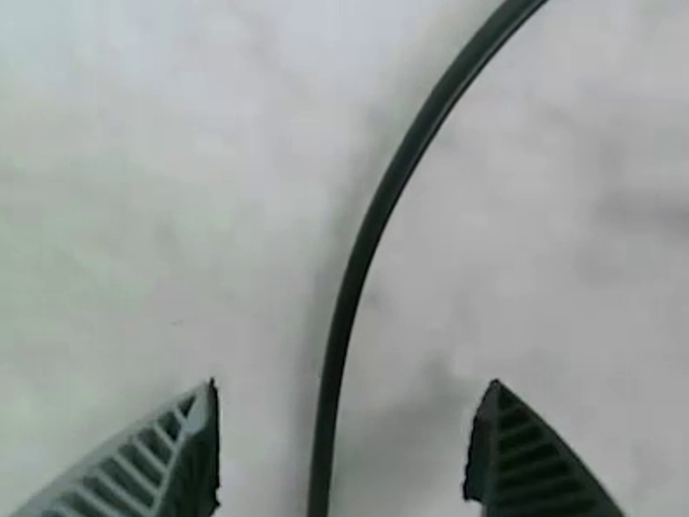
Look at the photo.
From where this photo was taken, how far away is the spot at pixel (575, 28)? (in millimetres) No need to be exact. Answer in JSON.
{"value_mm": 118}
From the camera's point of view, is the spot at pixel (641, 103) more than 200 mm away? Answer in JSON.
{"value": false}
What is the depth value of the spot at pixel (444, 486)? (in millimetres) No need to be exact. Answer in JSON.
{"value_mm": 135}
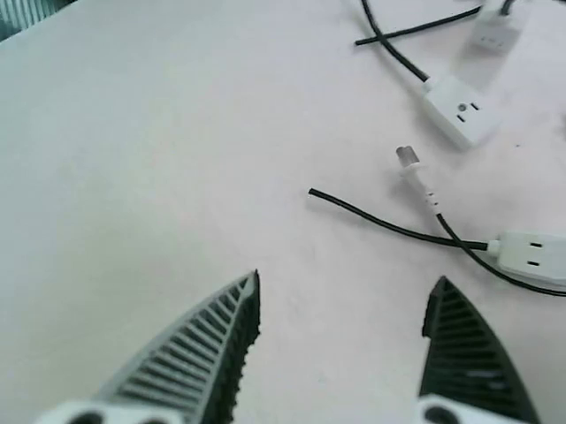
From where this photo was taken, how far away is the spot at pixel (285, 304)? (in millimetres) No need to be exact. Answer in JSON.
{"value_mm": 301}
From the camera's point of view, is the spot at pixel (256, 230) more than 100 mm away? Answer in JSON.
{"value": true}
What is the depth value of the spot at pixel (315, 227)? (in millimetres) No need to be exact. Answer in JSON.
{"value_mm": 305}
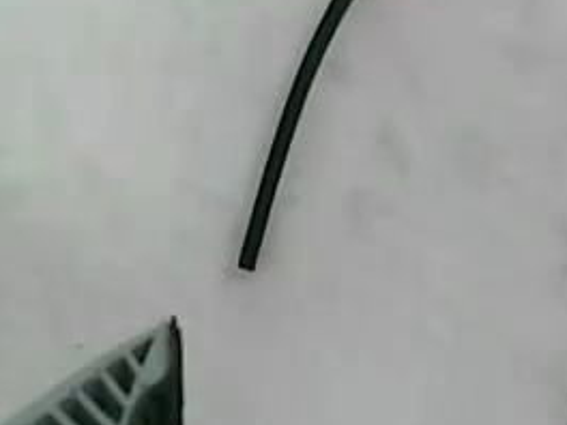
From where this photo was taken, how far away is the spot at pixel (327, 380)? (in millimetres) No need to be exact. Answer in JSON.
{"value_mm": 174}
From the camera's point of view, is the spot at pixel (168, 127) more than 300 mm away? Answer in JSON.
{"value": false}
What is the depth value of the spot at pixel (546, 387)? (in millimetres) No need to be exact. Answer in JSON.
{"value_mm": 168}
